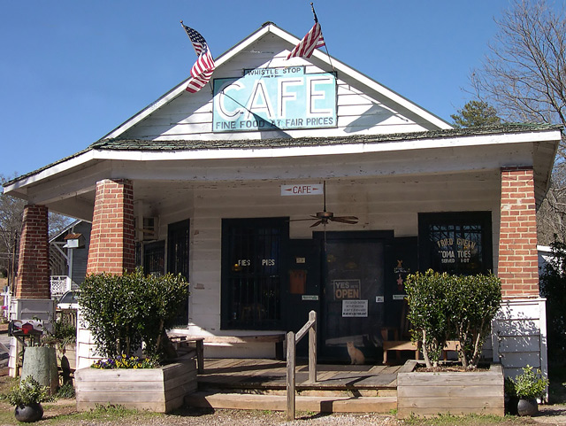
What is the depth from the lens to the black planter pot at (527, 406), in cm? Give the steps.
Edge pixels: (517, 407), (538, 407)
True span across the view ≈ 23.8 cm
Span in the image = 538 - 517 = 21 px
Focal length ≈ 650 px
Depth = focal length * true span / span in the image = 650 * 23.8 / 21 = 736.7 cm
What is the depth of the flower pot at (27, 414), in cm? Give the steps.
Edge pixels: (14, 415), (43, 411)
True span across the view ≈ 35.8 cm
Span in the image = sqrt((43 - 14)^2 + (415 - 411)^2) = 29 px
Depth = focal length * true span / span in the image = 650 * 35.8 / 29 = 802.4 cm
